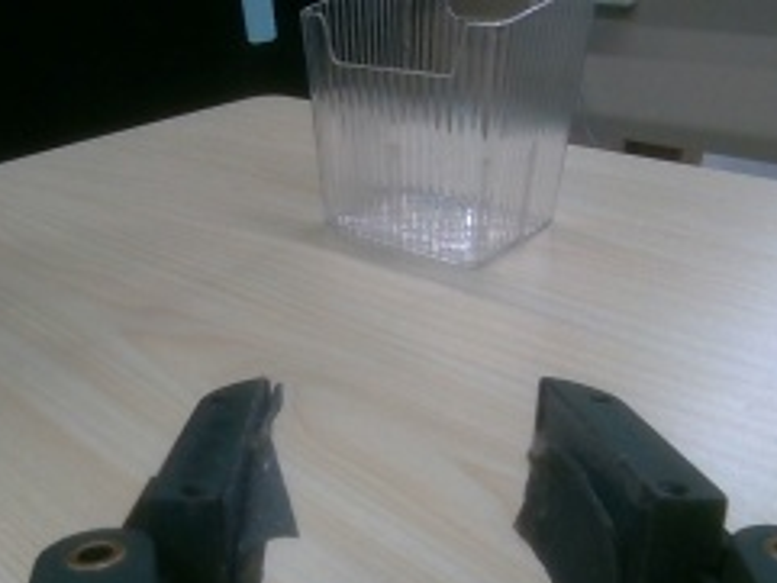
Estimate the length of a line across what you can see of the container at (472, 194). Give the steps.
True span ≈ 12.2 cm
Opposite edges: (317, 132), (569, 132)
Span in pixels = 569 - 317 = 252 px
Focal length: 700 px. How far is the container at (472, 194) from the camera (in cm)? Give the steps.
Distance = focal length * true span / span in pixels = 700 * 12.2 / 252 = 33.9 cm
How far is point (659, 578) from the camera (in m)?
0.072
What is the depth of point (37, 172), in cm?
46.6
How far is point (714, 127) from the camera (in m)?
1.501
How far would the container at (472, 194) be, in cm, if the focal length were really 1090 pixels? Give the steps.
Distance = focal length * true span / span in pixels = 1090 * 12.2 / 252 = 52.8 cm
